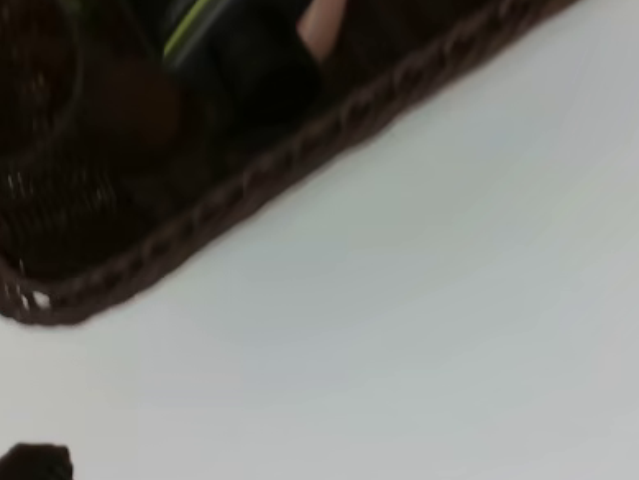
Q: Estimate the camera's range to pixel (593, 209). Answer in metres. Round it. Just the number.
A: 0.40
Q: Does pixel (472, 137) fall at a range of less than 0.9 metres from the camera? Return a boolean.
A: True
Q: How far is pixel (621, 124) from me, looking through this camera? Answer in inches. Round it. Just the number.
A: 15
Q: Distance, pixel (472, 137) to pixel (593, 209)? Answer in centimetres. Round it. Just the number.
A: 6
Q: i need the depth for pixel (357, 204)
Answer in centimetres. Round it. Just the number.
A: 42
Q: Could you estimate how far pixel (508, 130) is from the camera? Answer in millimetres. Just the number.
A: 403
